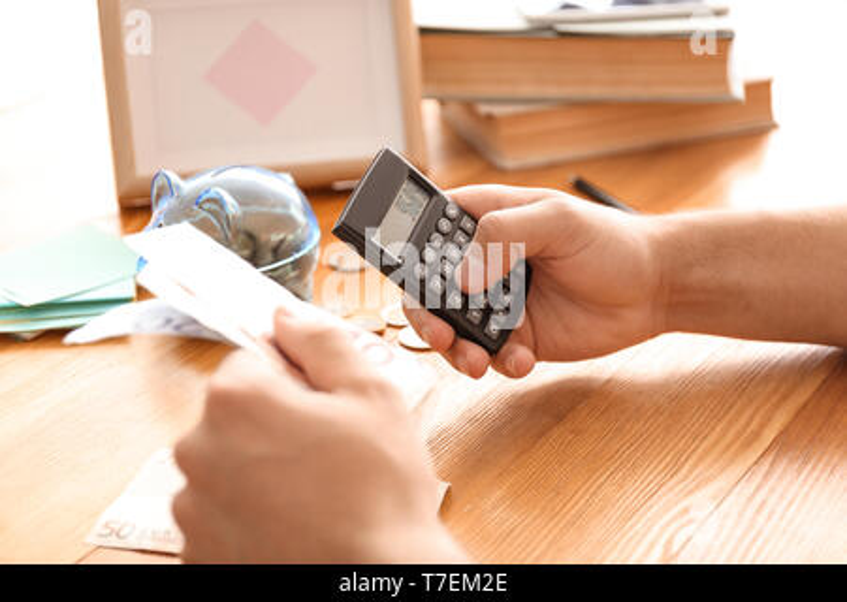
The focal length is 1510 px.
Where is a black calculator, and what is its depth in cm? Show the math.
Position in the image: (428, 249)
Edges: (360, 181), (509, 333)
Size in pixels = √((509 − 360)² + (333 − 181)²) = 213 px
Physical size ≈ 9.9 cm
Depth = focal length × physical size ÷ size in pixels = 1510 × 9.9 ÷ 213 = 70.2 cm
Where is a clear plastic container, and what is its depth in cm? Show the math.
Position in the image: (247, 219)
Edges: (155, 175), (317, 253)
Size in pixels = √((317 − 155)² + (253 − 175)²) = 180 px
Physical size ≈ 9.1 cm
Depth = focal length × physical size ÷ size in pixels = 1510 × 9.1 ÷ 180 = 76.3 cm
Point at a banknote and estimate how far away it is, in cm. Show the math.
Position in the image: (153, 510)
Edges: (96, 522), (447, 484)
Size in pixels = √((447 − 96)² + (522 − 484)²) = 353 px
Physical size ≈ 14.7 cm
Depth = focal length × physical size ÷ size in pixels = 1510 × 14.7 ÷ 353 = 62.9 cm
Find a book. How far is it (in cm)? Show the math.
Position in the image: (601, 125)
Edges: (458, 132), (770, 113)
Size in pixels = √((770 − 458)² + (132 − 113)²) = 313 px
Physical size ≈ 20.2 cm
Depth = focal length × physical size ÷ size in pixels = 1510 × 20.2 ÷ 313 = 97.5 cm
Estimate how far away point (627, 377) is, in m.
0.716
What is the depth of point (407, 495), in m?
0.554
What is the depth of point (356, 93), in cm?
94.1
